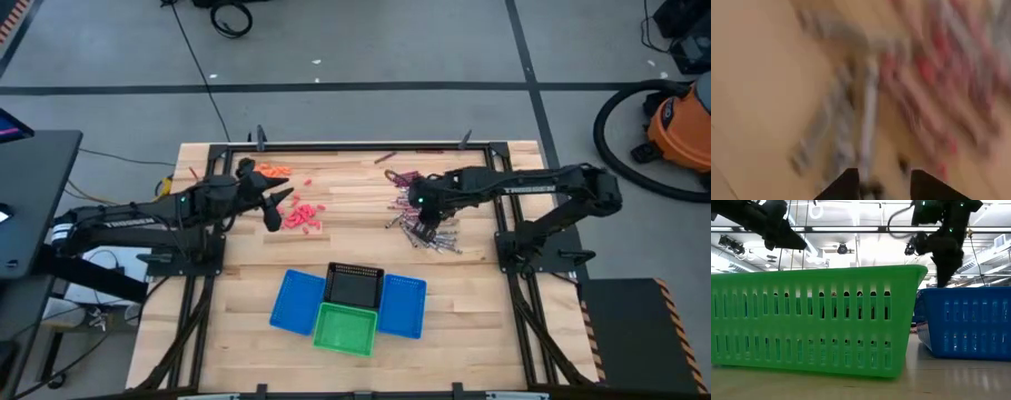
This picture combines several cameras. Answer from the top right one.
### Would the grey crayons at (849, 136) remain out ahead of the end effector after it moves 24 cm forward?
Nope.

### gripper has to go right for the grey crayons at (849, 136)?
Nope.

